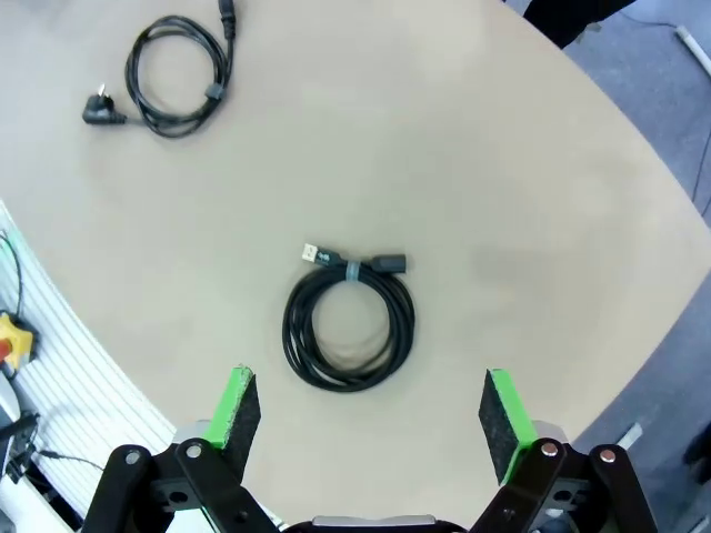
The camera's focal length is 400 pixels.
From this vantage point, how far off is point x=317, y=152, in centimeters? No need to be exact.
37
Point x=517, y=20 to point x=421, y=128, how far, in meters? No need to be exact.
0.17
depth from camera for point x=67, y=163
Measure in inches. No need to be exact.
16
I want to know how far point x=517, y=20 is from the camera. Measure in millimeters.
340
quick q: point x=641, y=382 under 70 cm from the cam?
no
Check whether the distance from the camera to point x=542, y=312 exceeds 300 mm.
yes
